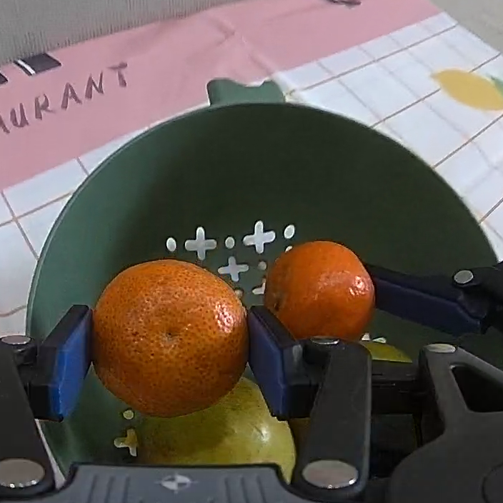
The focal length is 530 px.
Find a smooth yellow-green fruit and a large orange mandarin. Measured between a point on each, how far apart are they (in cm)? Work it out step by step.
Smooth yellow-green fruit: pixel (237, 431), depth ~ 17.7 cm
Large orange mandarin: pixel (170, 325), depth ~ 12.5 cm
Difference in the image plane ~ 5.9 cm
Depth difference = 17.7 - 12.5 = 5.2 cm
Straight-line distance = sqrt(difference in the image plane**2 + depth difference**2) = sqrt(5.9**2 + 5.2**2) = 7.9 cm
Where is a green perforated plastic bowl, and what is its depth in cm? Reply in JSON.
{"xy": [245, 176], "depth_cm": 25.3}
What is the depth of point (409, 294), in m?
0.172
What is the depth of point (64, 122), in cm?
32.6
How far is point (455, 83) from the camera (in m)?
0.383
